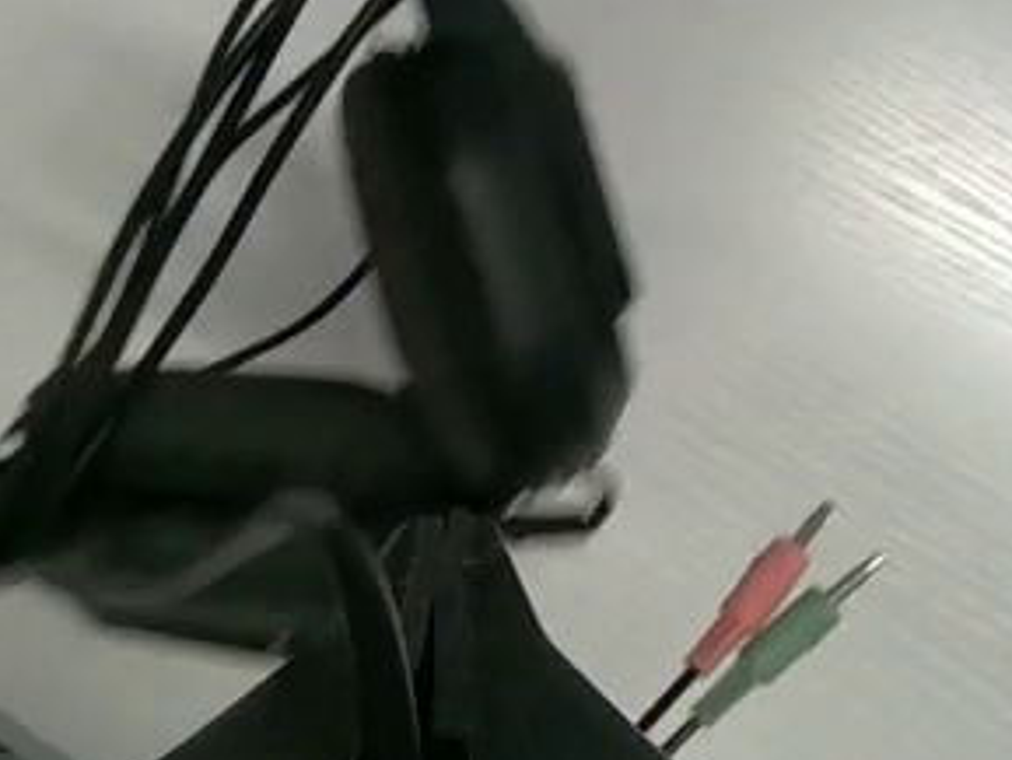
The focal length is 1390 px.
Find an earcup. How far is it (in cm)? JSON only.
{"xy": [502, 271], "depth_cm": 23.8}
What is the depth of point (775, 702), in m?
0.390
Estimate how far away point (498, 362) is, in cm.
23.7
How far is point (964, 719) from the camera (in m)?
0.384
